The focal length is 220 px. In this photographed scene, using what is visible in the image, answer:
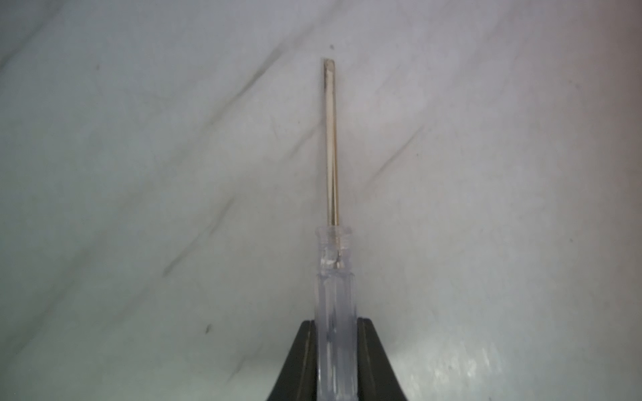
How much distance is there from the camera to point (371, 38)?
96 millimetres

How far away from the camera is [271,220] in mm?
96

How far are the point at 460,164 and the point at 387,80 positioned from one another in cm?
4.6

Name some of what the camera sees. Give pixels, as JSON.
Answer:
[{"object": "screwdriver", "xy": [334, 243]}]

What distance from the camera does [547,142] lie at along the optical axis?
3.74 inches

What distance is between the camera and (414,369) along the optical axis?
95mm

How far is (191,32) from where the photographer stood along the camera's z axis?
0.097m

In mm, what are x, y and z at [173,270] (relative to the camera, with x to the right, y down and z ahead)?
(-67, 28, 96)

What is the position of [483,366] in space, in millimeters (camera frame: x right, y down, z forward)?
(64, 65, 94)

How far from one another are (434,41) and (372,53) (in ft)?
0.088

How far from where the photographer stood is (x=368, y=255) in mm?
96

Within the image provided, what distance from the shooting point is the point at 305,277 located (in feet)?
0.316

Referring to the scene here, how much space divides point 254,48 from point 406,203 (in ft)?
0.296

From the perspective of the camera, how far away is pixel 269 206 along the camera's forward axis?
3.80 inches

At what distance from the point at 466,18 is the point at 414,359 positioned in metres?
0.137
